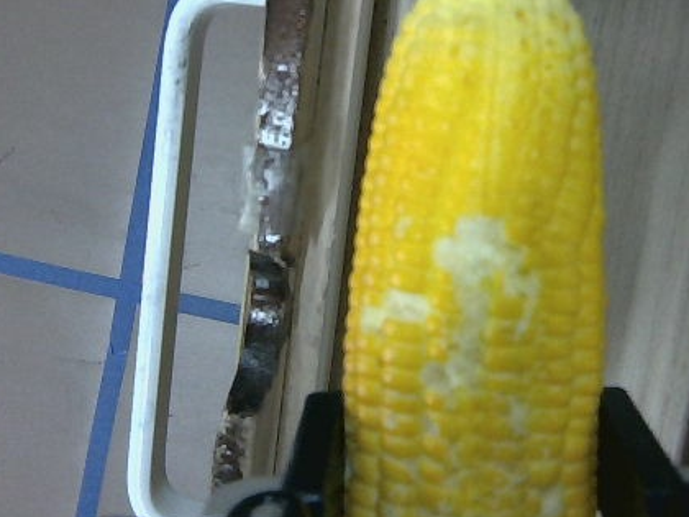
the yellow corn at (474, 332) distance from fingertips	4 centimeters
